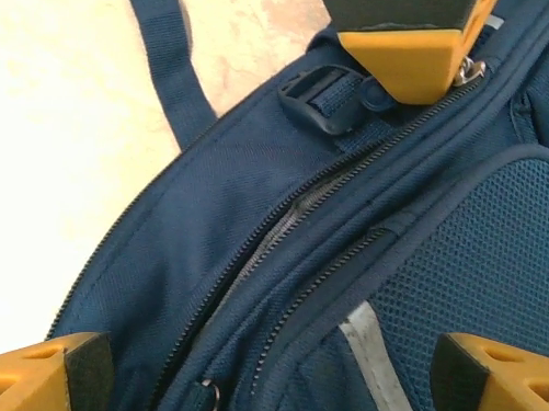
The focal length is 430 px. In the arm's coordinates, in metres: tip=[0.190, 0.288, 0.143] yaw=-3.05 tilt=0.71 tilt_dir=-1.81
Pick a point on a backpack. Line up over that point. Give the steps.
Backpack: pixel (274, 290)
Where the gripper would land: (253, 348)
Offset right in the picture ≈ 0.005 m
Offset up in the picture ≈ 0.016 m
Picture right, in the arm's axes = (cos(yaw), sin(yaw)) = (cos(-3.05), sin(-3.05)) = (-0.996, -0.091)
Picture up, in the arm's axes = (-sin(yaw), cos(yaw)) = (0.091, -0.996)
Move = offset right · picture right + offset up · picture up = 0.005 · (-0.996, -0.091) + 0.016 · (0.091, -0.996) = (-0.004, -0.016) m
Goal = tip + move = (0.190, 0.288) + (-0.004, -0.016) = (0.186, 0.272) m
Length of the move = √((-0.004)² + (-0.016)²) = 0.016 m
Lined up already (within 0.02 m)? 0.016 < 0.02, so yes
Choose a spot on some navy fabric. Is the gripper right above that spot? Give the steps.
Navy fabric: pixel (189, 112)
Where the gripper would land: (253, 348)
Offset right in the picture ≈ -0.013 m
Offset up in the picture ≈ 0.108 m
Picture right, in the arm's axes = (cos(yaw), sin(yaw)) = (cos(-3.05), sin(-3.05)) = (-0.996, -0.091)
Picture up, in the arm's axes = (-sin(yaw), cos(yaw)) = (0.091, -0.996)
Move = offset right · picture right + offset up · picture up = -0.013 · (-0.996, -0.091) + 0.108 · (0.091, -0.996) = (0.023, -0.106) m
Goal = tip + move = (0.190, 0.288) + (0.023, -0.106) = (0.213, 0.182) m
Length of the move = √(0.023² + (-0.106)²) = 0.108 m
Lined up (within 0.02 m)? 0.108 ≥ 0.02, so no
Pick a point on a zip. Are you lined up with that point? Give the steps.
Zip: pixel (376, 233)
Where the gripper would land: (253, 348)
Offset right in the picture ≈ 0.034 m
Offset up in the picture ≈ 0.031 m
Picture right, in the arm's axes = (cos(yaw), sin(yaw)) = (cos(-3.05), sin(-3.05)) = (-0.996, -0.091)
Picture up, in the arm's axes = (-sin(yaw), cos(yaw)) = (0.091, -0.996)
Move = offset right · picture right + offset up · picture up = 0.034 · (-0.996, -0.091) + 0.031 · (0.091, -0.996) = (-0.031, -0.034) m
Goal = tip + move = (0.190, 0.288) + (-0.031, -0.034) = (0.159, 0.254) m
Length of the move = √((-0.031)² + (-0.034)²) = 0.046 m
Lined up (within 0.02 m)? 0.046 ≥ 0.02, so no
